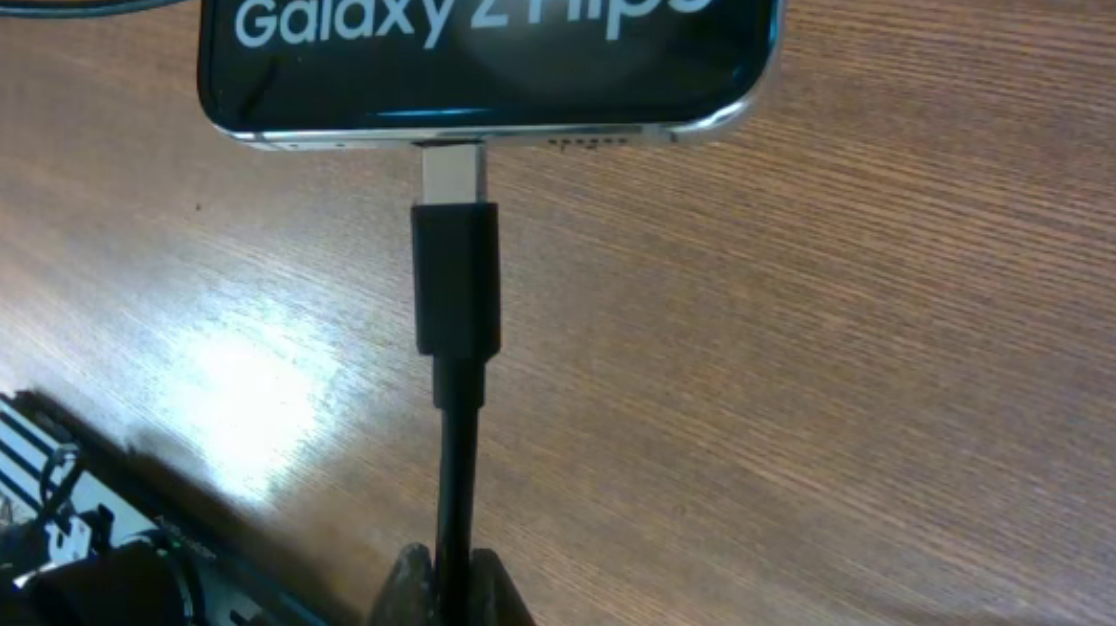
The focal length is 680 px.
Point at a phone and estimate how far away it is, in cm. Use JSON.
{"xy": [373, 51], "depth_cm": 7.6}
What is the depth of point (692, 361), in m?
0.246
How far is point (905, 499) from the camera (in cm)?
21.5
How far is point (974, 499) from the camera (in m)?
0.206
